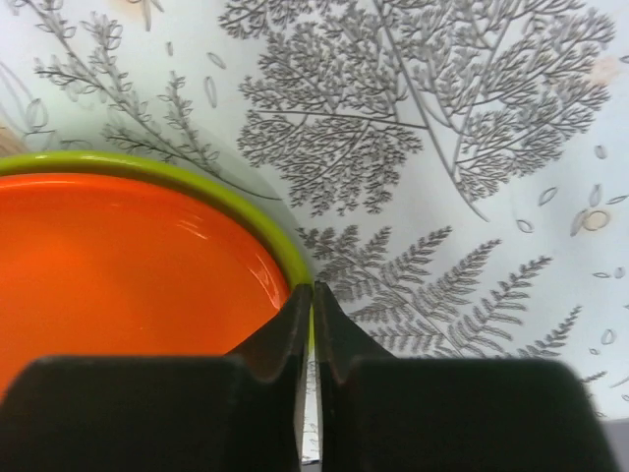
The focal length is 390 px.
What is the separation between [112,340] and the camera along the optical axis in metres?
0.167

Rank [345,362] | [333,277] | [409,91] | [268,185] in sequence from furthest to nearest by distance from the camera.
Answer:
1. [333,277]
2. [268,185]
3. [409,91]
4. [345,362]

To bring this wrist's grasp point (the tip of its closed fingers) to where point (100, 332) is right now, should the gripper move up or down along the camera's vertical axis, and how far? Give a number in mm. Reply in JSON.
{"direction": "down", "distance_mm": 21}

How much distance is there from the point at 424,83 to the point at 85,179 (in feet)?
0.375

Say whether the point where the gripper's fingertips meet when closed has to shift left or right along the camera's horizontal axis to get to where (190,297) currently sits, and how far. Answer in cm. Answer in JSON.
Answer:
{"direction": "left", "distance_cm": 4.9}

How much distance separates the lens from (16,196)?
5.29 inches

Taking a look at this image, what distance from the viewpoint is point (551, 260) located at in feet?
0.447

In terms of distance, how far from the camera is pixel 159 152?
13.4 centimetres

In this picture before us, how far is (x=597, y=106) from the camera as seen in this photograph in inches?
4.18

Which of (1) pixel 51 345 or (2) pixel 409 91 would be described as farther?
(1) pixel 51 345

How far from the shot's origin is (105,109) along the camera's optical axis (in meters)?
0.127

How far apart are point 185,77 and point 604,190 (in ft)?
0.442

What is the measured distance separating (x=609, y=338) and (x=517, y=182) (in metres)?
0.085

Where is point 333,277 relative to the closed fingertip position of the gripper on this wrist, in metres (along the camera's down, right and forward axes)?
(-0.004, 0.009, 0.006)

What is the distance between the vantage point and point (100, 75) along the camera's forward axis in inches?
4.76

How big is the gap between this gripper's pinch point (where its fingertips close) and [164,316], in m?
0.063

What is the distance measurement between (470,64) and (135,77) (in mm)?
100

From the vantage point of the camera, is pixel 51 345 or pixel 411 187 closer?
pixel 411 187

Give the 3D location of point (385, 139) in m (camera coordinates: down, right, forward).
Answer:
(-0.031, 0.022, 0.120)

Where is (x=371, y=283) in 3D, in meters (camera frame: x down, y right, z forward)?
(0.017, 0.023, 0.155)

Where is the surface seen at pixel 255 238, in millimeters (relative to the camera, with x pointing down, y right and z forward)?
(-1, -22, 142)

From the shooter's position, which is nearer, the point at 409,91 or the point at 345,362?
the point at 345,362

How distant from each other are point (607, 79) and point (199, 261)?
0.140 metres

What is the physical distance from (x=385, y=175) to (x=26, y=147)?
0.131 m

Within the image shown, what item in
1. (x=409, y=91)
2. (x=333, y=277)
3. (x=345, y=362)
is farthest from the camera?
(x=333, y=277)

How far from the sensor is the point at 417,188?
0.128 m

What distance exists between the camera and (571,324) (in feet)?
0.499
